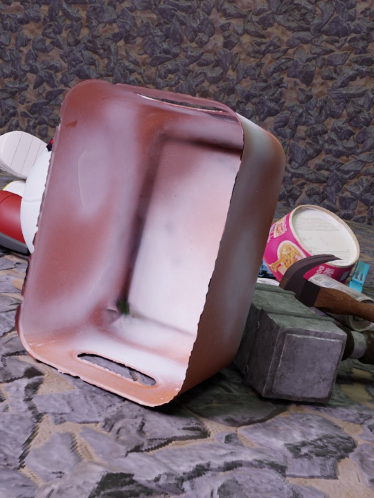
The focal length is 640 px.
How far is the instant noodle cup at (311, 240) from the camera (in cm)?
111.0
